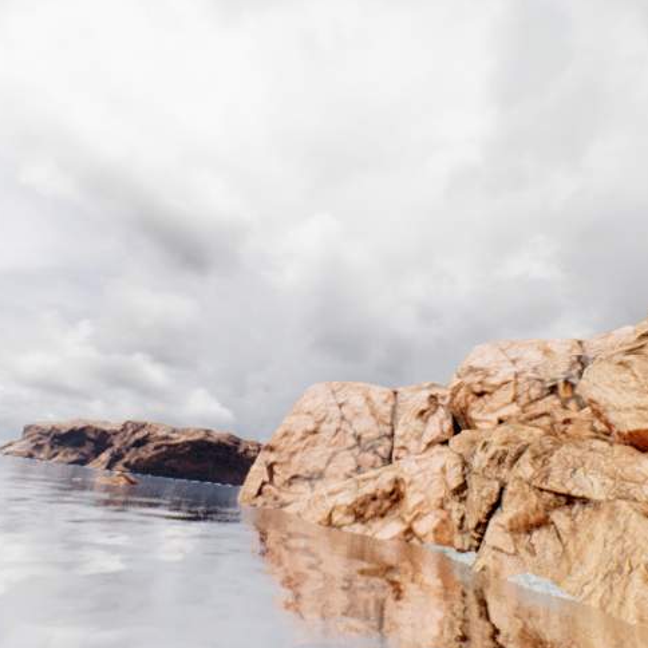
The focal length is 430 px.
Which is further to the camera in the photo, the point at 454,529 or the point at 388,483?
the point at 388,483

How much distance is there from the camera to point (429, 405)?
249ft

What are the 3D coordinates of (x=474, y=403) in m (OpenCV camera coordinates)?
(23.93, 12.81, 68.99)

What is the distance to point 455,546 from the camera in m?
48.2

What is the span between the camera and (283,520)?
197 ft

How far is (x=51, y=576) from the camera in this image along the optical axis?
22.8m

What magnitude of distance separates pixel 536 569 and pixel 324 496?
1281 inches

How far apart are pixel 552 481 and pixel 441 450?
25.5m

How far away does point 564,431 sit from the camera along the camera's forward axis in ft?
178

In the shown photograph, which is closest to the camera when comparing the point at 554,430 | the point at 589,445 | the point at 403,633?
the point at 403,633

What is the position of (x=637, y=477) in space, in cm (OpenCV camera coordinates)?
(2973, 1461, 4152)

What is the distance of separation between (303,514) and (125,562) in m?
43.1

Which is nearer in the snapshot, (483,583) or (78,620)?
(78,620)

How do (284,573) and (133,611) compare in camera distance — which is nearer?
(133,611)

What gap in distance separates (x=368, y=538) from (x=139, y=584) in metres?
35.0

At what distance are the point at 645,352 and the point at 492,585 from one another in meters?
30.1

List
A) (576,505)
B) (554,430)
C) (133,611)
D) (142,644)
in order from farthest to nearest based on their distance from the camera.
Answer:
(554,430) → (576,505) → (133,611) → (142,644)

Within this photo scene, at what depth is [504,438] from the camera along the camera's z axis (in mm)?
50236

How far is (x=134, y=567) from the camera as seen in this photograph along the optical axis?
26.7 meters

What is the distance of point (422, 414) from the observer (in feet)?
245

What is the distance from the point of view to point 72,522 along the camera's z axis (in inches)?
1509

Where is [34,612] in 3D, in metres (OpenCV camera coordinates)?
(-12.14, 12.10, 17.82)

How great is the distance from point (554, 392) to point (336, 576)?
4668cm
